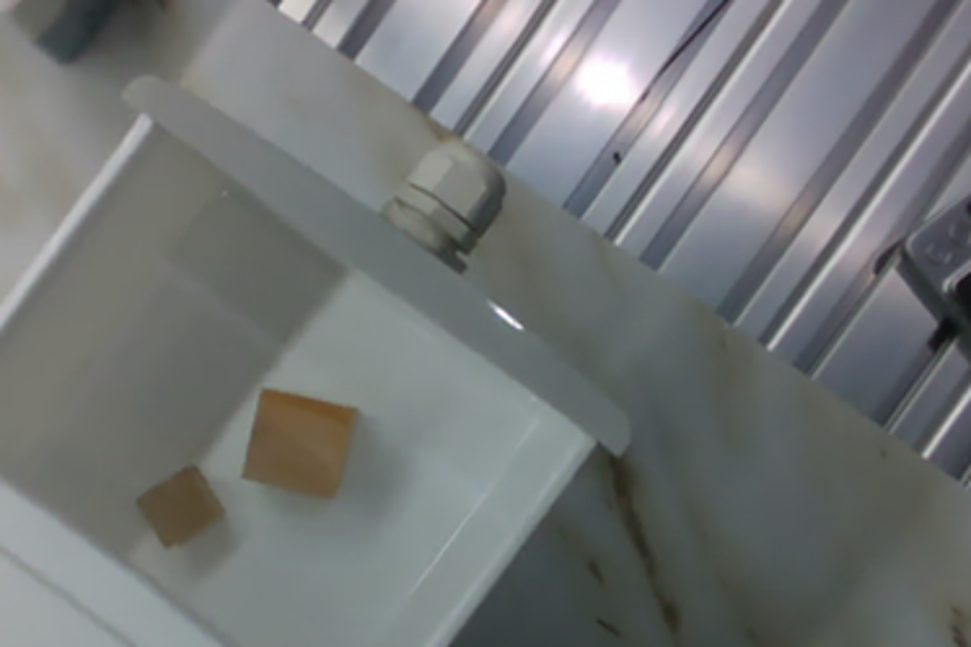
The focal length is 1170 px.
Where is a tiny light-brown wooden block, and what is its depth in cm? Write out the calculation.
Position in the image: (304, 428)
Endpoints: (251, 433), (345, 455)
Size in pixels = sqrt((345 - 251)^2 + (455 - 433)^2) = 97 px
Actual size ≈ 3.0 cm
Depth = focal length * actual size / size in pixels = 1170 * 3.0 / 97 = 36.2 cm
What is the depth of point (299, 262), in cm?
39.6
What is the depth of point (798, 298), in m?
0.501
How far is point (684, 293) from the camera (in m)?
0.499
